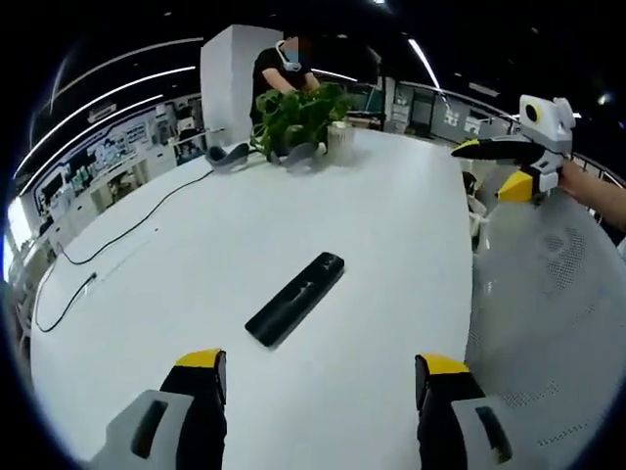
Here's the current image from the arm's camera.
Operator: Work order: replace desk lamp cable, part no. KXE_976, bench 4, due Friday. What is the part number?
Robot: KXE_976
Operator: Determine whether the spot at (463, 118) or the remote control at (296, 300) is closer to the camera.
Robot: the remote control at (296, 300)
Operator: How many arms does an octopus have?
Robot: An octopus has eight arms.
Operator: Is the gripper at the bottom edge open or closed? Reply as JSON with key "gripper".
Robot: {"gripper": "open"}
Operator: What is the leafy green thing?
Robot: A plant
Operator: Tell me the distance from the camera to the point at (391, 225).
Robot: 0.363 metres
Operator: I'd like the distance from the camera to the spot at (201, 184).
Robot: 0.528 metres
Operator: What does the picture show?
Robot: A gripper's view of a white table with a slim black object on it, a leafy green plant and a person at the far end, and another hand-held gripper at the right.
Operator: What depth does the camera see the potted plant at (294, 117) at?
Robot: 0.527 metres
